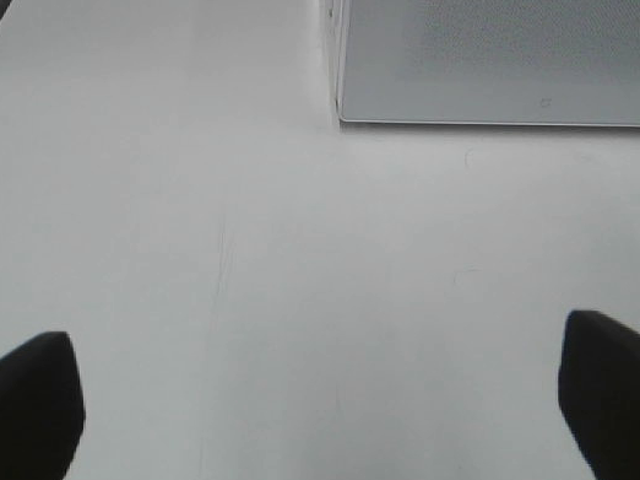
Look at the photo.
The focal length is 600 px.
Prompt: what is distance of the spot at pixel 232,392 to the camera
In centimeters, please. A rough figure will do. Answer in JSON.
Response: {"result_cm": 38}

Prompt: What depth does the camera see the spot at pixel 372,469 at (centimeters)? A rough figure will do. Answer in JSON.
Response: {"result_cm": 35}

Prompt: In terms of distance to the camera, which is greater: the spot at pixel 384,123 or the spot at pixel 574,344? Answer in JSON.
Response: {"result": "spot at pixel 384,123"}

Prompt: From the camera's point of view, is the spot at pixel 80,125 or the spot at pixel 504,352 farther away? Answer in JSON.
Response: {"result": "spot at pixel 80,125"}

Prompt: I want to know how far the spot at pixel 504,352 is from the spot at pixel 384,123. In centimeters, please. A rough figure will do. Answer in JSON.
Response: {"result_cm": 24}

